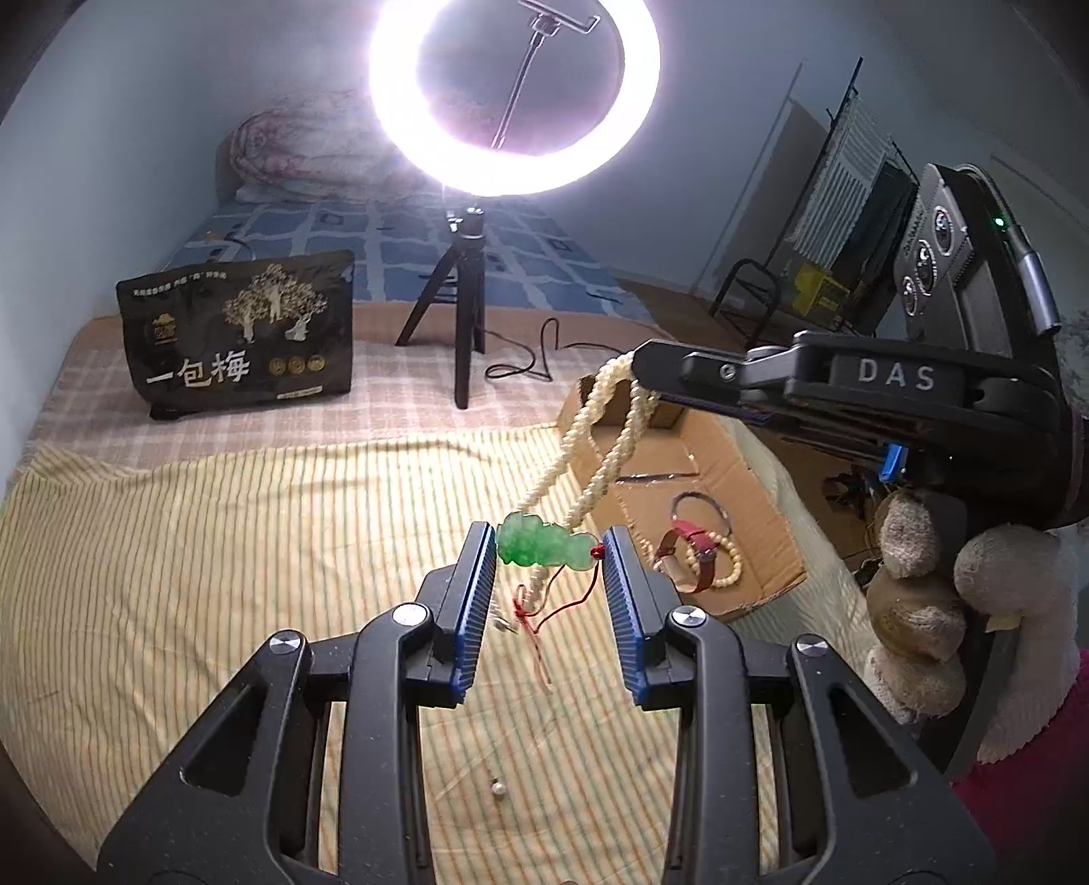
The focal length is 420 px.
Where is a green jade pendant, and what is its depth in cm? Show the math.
Pixel: (542, 542)
Edge pixels: (544, 567), (548, 522)
Size in the image = √((548 − 544)² + (567 − 522)²) = 45 px
Physical size ≈ 1.4 cm
Distance = focal length × physical size / size in the image = 420 × 1.4 / 45 = 13.1 cm
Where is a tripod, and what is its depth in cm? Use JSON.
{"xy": [469, 306], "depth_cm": 40.6}
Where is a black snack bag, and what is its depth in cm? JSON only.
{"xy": [237, 340], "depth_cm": 29.6}
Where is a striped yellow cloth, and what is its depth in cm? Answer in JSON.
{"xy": [203, 578], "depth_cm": 21.1}
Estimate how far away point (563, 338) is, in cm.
60.6
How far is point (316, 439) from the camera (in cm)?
33.9
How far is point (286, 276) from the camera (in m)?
0.289
